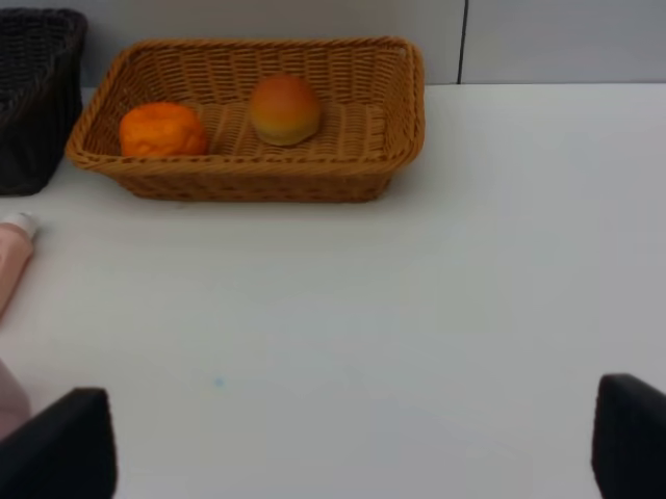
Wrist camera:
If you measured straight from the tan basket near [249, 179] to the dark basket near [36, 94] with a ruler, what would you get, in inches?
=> 7.5 in
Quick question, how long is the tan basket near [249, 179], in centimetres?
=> 29.0 cm
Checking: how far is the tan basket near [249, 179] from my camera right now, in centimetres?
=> 51.0 cm
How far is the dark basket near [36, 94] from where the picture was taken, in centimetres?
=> 52.3 cm
